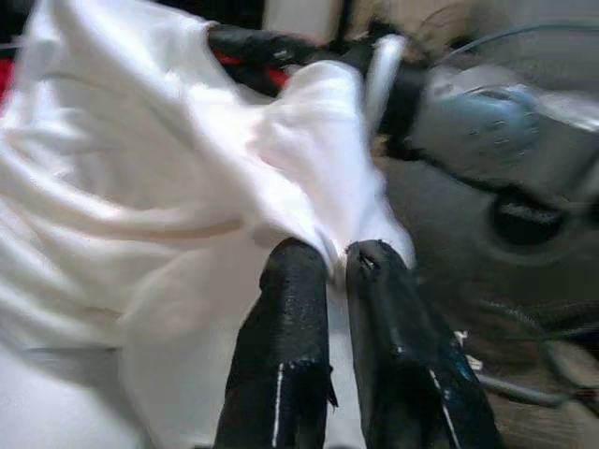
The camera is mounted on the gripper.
distance between the pinched cloth at <308, 186> and pixel <567, 95> = 18 cm
pixel <478, 99>/the pinched cloth at <308, 186> closer to camera = the pinched cloth at <308, 186>
depth at pixel <567, 95> = 21 cm
pixel <296, 169> distance from lens = 12 cm
